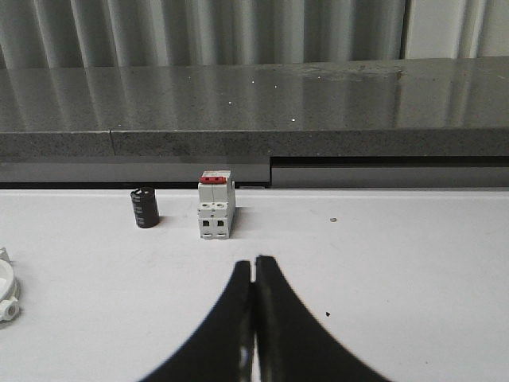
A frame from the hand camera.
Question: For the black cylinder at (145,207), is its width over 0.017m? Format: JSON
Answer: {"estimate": true}

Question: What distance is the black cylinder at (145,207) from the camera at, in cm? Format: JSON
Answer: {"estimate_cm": 49.8}

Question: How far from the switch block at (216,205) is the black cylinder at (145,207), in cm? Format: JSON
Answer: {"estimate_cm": 9.7}

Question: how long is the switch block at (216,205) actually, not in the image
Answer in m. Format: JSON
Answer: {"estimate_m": 0.084}

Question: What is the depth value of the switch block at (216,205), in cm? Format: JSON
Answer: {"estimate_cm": 46.9}

